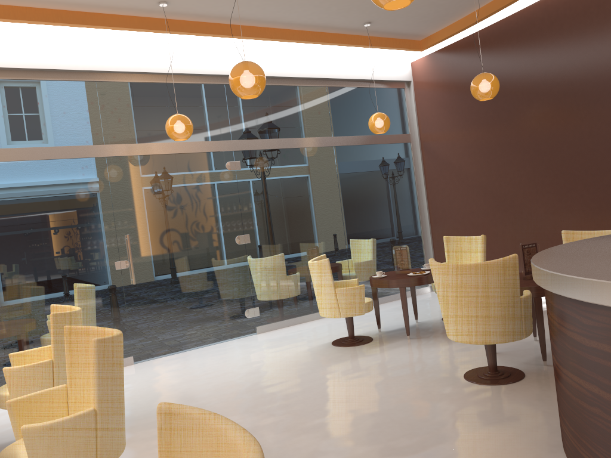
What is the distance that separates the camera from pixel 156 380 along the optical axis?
5493 millimetres

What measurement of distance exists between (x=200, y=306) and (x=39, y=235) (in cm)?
206

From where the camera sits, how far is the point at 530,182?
701 centimetres

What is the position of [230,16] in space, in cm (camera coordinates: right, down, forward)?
(-91, -256, 636)

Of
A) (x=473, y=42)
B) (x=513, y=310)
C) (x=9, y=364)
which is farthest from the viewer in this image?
(x=473, y=42)

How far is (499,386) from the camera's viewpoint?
410 centimetres

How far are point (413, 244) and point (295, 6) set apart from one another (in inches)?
165

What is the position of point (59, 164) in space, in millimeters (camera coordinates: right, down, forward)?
(-2795, -730, 6023)

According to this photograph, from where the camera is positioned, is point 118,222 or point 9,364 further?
point 118,222

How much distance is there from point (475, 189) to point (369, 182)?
160 centimetres

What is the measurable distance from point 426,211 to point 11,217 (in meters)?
6.01

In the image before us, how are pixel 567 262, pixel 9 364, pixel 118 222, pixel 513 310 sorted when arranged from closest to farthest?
pixel 567 262, pixel 513 310, pixel 9 364, pixel 118 222

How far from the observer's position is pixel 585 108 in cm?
617

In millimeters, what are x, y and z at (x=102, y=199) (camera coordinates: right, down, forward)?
(-2395, -348, 6238)

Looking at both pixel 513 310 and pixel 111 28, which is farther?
pixel 111 28

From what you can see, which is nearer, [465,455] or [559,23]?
[465,455]

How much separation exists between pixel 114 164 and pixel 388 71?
454 centimetres

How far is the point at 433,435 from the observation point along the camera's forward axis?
3.38 m

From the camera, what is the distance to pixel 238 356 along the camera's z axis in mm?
6088

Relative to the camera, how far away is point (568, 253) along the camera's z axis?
2.96 meters

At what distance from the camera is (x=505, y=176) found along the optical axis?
7.36 m

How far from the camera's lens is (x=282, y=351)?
19.8ft

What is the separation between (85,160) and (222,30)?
229 cm
